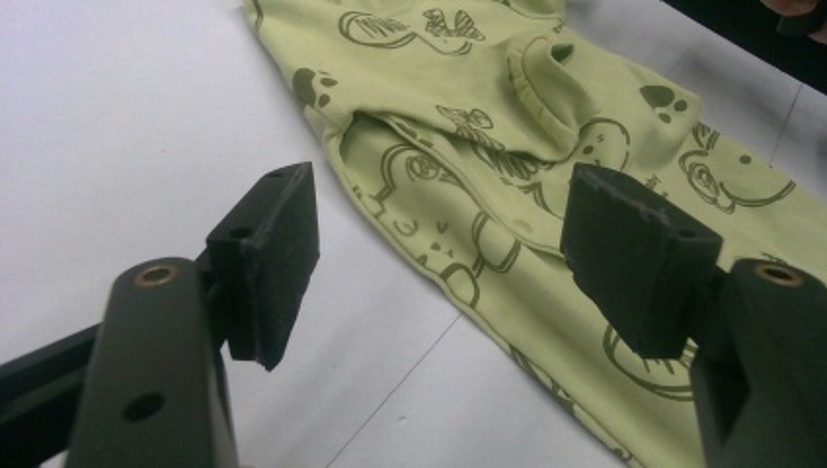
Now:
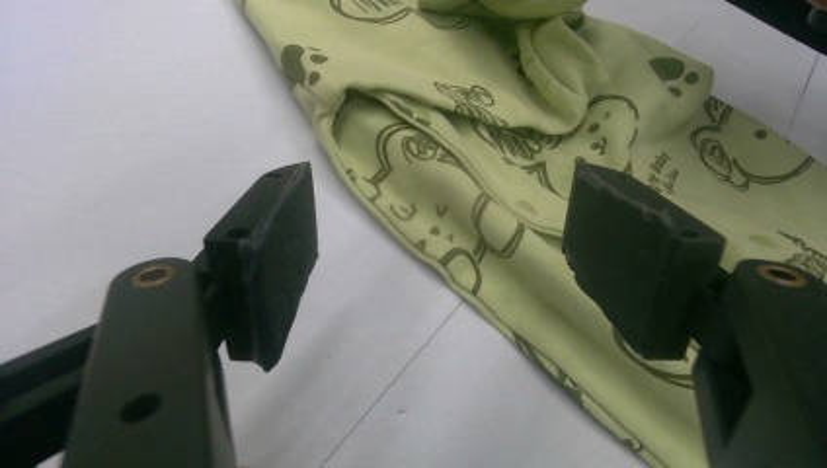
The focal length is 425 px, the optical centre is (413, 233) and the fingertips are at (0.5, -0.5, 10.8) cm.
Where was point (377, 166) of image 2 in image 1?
[381, 184]
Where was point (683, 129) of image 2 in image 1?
[672, 154]
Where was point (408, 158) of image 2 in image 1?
[411, 178]
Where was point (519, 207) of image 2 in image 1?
[516, 225]
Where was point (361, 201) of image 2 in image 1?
[366, 217]
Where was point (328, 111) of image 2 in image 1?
[337, 131]
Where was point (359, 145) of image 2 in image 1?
[365, 164]
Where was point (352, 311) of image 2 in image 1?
[356, 321]
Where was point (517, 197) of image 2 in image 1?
[514, 216]
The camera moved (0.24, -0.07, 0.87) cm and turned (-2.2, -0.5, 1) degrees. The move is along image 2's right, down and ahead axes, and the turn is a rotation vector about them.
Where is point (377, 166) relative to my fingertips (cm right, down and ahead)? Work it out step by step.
Same point in image 1: (381, 184)
Lens distortion: small
With the camera's turn undone = (381, 184) rotated by (2.2, 0.5, -1) degrees = (384, 168)
Parallax in x = 384 - 377 = 7 px, too small to triangulate
Depth by eye ≈ 17.7 cm
Right of the camera = (x - centre x) * depth / focal length = (377 - 413) * 17.7 / 425 = -1.5 cm
Down from the camera = (y - centre y) * depth / focal length = (166 - 233) * 17.7 / 425 = -2.8 cm
From the fingertips = (right, down, depth) - fingertips = (-1.5, -2.8, 17.7) - (0.5, -0.5, 10.8) = (-2.0, -2.3, 6.9) cm
Is that point where the fingertips would close? no
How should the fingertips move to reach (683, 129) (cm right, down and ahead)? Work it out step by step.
Same point in image 1: (672, 154)
Lens distortion: small
With the camera's turn undone = (672, 154) rotated by (2.2, 0.5, -1) degrees = (678, 132)
Parallax in x = 678 - 683 = -5 px, too small to triangulate
Depth by eye ≈ 24.6 cm
Right of the camera ≈ 15.8 cm
Down from the camera ≈ -6.1 cm
From the fingertips = (right, down, depth) - fingertips = (15.8, -6.1, 24.6) - (0.5, -0.5, 10.8) = (15.3, -5.6, 13.8) cm
Is that point where the fingertips would close? no
